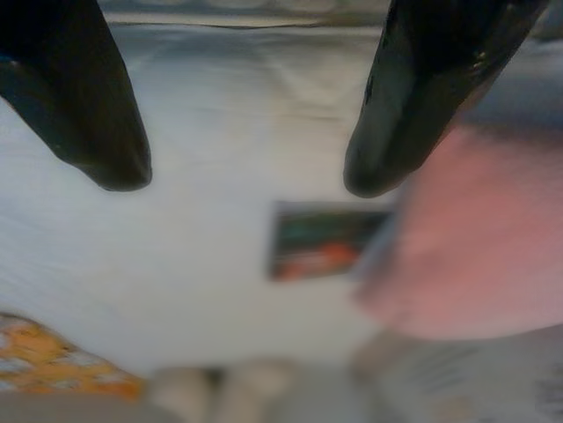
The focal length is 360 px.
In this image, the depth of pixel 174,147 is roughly 35.1 centimeters.
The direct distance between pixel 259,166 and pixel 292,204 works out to 7.0 centimeters.
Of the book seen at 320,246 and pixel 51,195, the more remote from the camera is the book seen at 320,246.
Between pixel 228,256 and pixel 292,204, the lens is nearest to pixel 292,204.
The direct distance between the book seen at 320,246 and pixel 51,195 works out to 33.1 centimeters.
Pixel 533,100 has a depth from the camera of 36.2 centimeters.
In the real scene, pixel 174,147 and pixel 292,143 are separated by 11.6 centimeters, point to point.
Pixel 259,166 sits 37.5 centimeters from the camera.
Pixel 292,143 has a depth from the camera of 35.7 centimeters.
